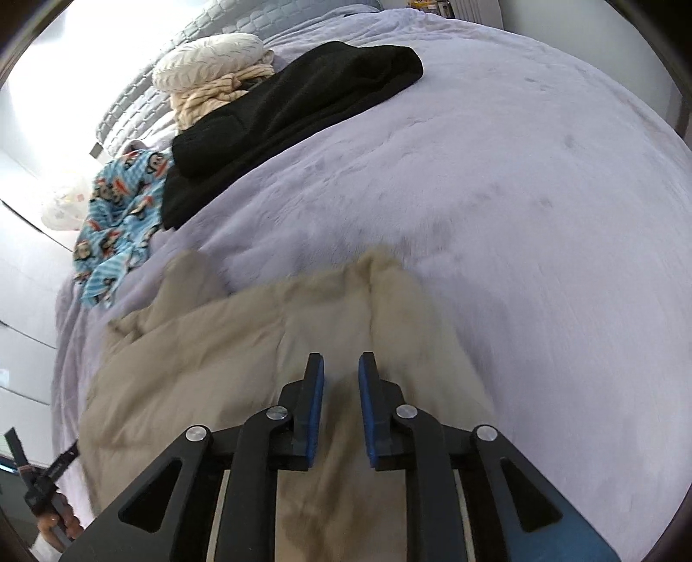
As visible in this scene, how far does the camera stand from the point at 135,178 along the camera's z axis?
0.460m

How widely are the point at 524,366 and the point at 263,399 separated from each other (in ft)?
0.469

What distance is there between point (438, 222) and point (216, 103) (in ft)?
2.205

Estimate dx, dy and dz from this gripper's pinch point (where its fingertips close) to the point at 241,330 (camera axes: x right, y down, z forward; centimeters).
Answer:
(-5.8, -1.5, 2.0)

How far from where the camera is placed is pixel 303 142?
30.4 centimetres

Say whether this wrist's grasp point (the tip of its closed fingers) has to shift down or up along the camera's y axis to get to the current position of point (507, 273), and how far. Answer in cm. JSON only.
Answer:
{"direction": "up", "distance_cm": 5.0}

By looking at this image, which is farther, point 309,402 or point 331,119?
point 331,119

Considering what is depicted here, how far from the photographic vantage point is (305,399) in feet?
0.260

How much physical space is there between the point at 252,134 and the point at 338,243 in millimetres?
253

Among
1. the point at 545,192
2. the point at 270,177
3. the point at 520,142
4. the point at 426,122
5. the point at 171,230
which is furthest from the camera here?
the point at 171,230

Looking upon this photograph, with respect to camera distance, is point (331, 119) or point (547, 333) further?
point (331, 119)

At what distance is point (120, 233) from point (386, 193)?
577 mm

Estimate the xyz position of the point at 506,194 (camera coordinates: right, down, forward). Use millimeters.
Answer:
(132, -79, 167)

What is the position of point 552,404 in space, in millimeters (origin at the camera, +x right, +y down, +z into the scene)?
(120, 61, 103)

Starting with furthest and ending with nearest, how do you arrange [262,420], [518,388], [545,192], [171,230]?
[171,230] → [545,192] → [518,388] → [262,420]

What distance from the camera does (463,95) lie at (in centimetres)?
23.8

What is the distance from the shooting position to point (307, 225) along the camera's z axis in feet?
0.769

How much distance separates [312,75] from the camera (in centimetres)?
31.3

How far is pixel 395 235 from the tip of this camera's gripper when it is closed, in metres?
0.111

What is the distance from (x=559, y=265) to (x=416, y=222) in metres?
0.112

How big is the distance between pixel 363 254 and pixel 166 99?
140.5 centimetres

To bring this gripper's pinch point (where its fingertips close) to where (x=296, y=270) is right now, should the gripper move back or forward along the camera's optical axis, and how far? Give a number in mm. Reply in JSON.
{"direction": "forward", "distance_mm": 88}

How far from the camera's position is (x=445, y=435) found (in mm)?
67

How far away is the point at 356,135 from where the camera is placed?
270mm

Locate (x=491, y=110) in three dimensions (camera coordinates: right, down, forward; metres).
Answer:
(0.175, -0.209, 0.210)

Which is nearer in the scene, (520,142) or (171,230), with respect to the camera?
(520,142)

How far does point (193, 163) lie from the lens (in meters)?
0.330
